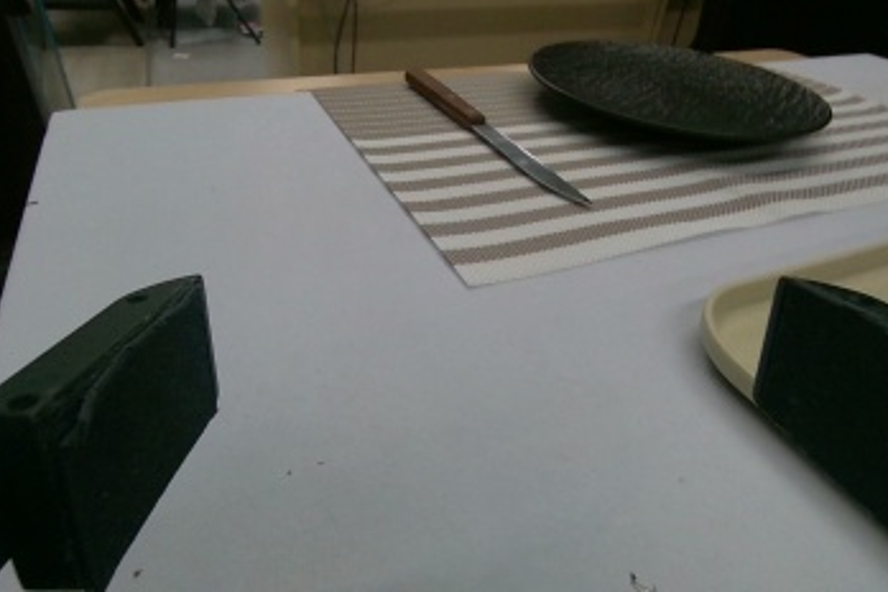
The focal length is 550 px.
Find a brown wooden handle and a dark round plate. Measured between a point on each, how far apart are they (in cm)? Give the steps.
Brown wooden handle: pixel (424, 82), depth ≈ 40.3 cm
Dark round plate: pixel (680, 90), depth ≈ 43.1 cm
Offset across the image ≈ 20.0 cm
Depth offset = 43.1 - 40.3 = 2.8 cm
Total distance = sqrt(offset across the image^2 + depth offset^2) = sqrt(20.0^2 + 2.8^2) = 20.2 cm
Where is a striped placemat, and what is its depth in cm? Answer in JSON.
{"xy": [674, 190], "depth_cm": 30.7}
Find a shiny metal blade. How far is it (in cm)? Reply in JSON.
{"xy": [506, 149], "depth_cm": 33.3}
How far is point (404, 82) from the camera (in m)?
0.428
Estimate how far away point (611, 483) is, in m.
0.156
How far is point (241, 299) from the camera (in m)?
0.211
